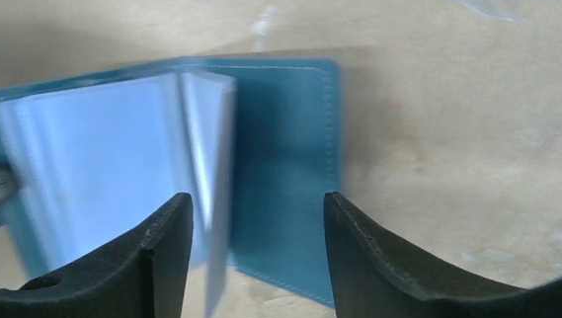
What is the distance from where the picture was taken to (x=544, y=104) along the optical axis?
160mm

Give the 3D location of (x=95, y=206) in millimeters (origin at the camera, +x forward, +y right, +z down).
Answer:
(182, -80, 21)

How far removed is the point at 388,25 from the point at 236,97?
6.6cm

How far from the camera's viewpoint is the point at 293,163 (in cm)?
18.4

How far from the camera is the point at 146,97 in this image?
173 millimetres

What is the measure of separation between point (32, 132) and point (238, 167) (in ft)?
0.28

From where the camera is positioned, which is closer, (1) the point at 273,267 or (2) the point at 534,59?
(2) the point at 534,59

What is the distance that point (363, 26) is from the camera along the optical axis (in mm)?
162

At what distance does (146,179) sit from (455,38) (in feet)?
0.45

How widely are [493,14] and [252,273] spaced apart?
6.02 inches

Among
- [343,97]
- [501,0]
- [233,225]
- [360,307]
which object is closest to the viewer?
[360,307]

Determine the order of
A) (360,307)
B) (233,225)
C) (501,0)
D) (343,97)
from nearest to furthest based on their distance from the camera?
1. (360,307)
2. (501,0)
3. (343,97)
4. (233,225)

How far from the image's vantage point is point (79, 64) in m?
0.19

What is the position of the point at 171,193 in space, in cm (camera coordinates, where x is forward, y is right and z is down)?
(19.1, -5.0, 1.5)

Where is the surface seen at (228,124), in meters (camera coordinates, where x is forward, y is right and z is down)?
(0.182, -0.023, -0.015)

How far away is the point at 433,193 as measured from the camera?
182mm

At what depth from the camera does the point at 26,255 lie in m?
0.18

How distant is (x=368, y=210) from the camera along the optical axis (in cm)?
19.1

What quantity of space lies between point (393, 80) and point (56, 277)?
135 millimetres

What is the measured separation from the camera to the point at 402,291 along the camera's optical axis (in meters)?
0.07

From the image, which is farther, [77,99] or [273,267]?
[273,267]

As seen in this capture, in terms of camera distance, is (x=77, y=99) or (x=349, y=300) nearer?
(x=349, y=300)

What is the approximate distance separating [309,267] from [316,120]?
0.07 m
